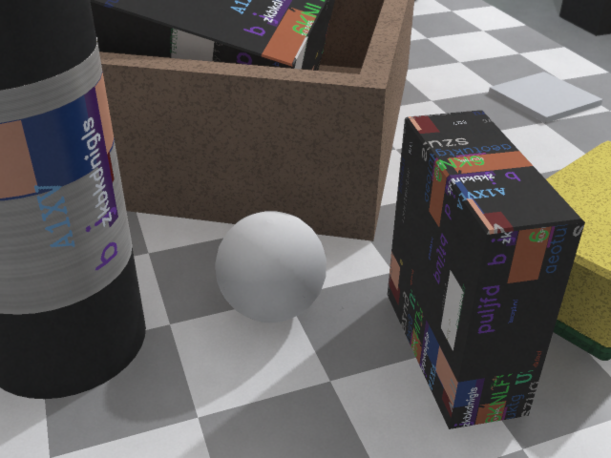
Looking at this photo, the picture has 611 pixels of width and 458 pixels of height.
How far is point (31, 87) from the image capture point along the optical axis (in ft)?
0.605

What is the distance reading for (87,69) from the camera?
0.653 ft

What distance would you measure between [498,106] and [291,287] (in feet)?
0.791

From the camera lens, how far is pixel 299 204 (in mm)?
318

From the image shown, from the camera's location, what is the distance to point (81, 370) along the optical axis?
243 millimetres

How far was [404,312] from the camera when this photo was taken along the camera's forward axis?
0.885 ft

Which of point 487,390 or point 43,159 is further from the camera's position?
point 487,390

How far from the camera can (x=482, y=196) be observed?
20.2cm

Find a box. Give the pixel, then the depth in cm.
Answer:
(477,264), 19.6 cm

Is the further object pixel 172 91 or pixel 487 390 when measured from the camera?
pixel 172 91

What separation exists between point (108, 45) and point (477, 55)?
28.3 centimetres

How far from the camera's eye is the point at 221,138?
30.6 centimetres

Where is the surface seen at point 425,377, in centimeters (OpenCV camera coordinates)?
(4.3, 5.3, 25.4)

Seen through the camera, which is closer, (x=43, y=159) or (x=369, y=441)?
(x=43, y=159)

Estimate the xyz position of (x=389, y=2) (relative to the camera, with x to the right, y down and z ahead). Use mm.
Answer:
(43, -117, 364)

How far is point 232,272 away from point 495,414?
0.103 metres

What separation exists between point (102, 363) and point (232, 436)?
5.3cm

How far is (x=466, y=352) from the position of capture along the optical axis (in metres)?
0.215
